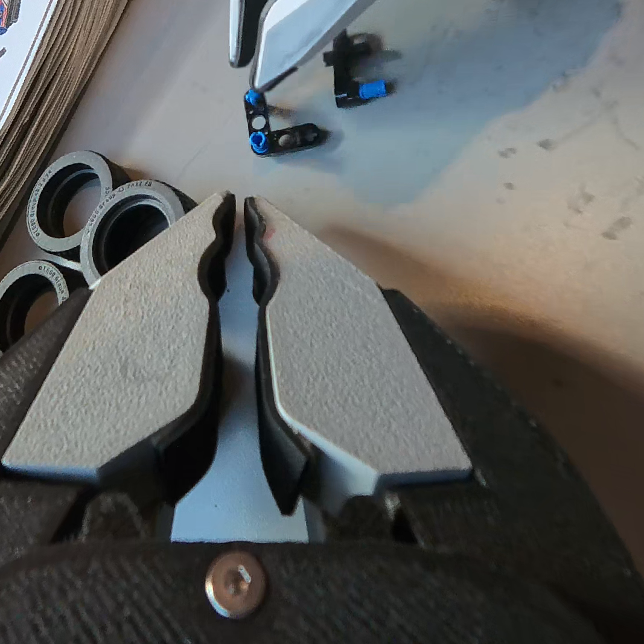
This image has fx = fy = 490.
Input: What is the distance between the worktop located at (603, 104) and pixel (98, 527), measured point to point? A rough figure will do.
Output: 16 cm.
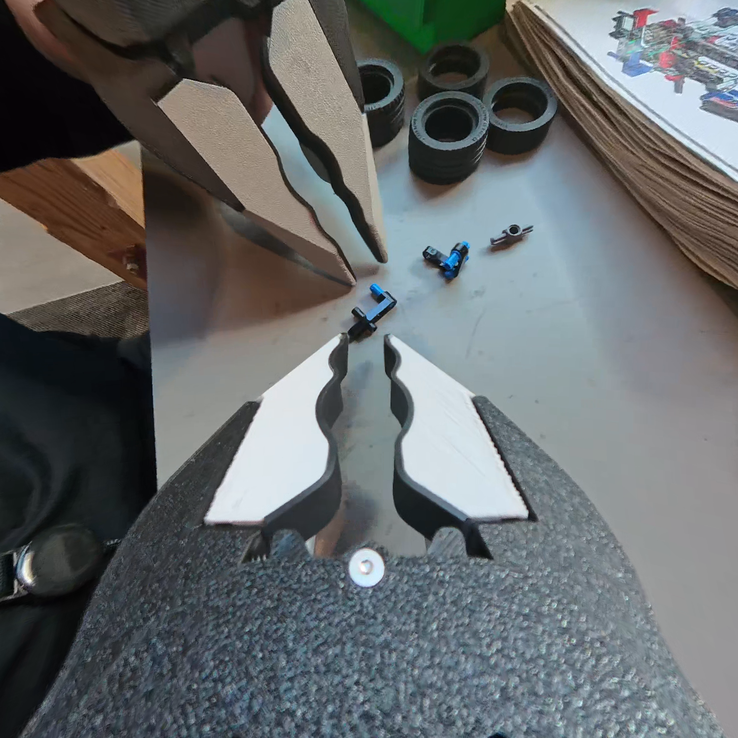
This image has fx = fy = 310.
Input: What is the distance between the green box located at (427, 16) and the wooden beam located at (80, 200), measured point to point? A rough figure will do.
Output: 81 cm.
